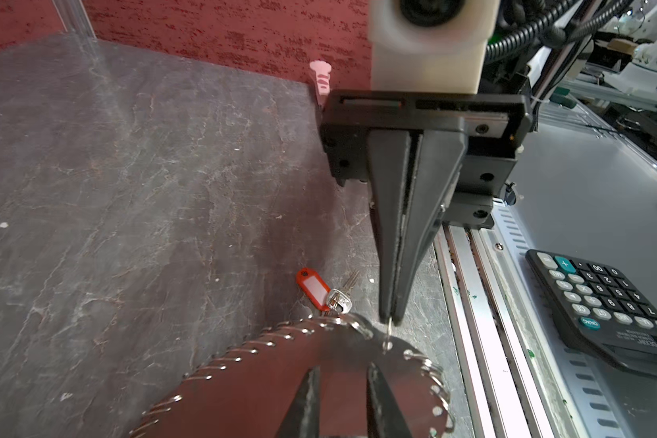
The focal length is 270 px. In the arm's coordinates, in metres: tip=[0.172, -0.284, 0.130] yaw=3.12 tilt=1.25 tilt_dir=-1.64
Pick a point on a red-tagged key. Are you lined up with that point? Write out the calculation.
Red-tagged key: pixel (310, 281)
Spot straight below the gripper: (328, 412)
Offset right in the picture ≈ -0.012 m
Offset up in the picture ≈ 0.118 m
Picture right, in the arm's axes = (cos(yaw), sin(yaw)) = (cos(3.12), sin(3.12)) = (-1.000, 0.022)
Picture up, in the arm's axes = (-sin(yaw), cos(yaw)) = (-0.022, -1.000)
Move = offset right * picture right + offset up * picture up = -0.012 * (-1.000, 0.022) + 0.118 * (-0.022, -1.000) = (0.009, -0.118) m
Goal = tip + move = (0.172, -0.284) + (0.009, -0.118) = (0.181, -0.402) m
Distance to move = sqrt(0.009^2 + (-0.118)^2) = 0.118 m
Lined up (within 0.02 m)? 0.118 >= 0.02, so no
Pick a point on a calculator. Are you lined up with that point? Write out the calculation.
Calculator: pixel (612, 324)
Spot straight below the gripper: (328, 412)
Offset right in the picture ≈ 0.270 m
Offset up in the picture ≈ 0.083 m
Picture right, in the arm's axes = (cos(yaw), sin(yaw)) = (cos(3.12), sin(3.12)) = (-1.000, 0.022)
Picture up, in the arm's axes = (-sin(yaw), cos(yaw)) = (-0.022, -1.000)
Move = offset right * picture right + offset up * picture up = 0.270 * (-1.000, 0.022) + 0.083 * (-0.022, -1.000) = (-0.272, -0.077) m
Goal = tip + move = (0.172, -0.284) + (-0.272, -0.077) = (-0.100, -0.361) m
Distance to move = sqrt((-0.272)^2 + (-0.077)^2) = 0.283 m
Lined up (within 0.02 m)? 0.283 >= 0.02, so no
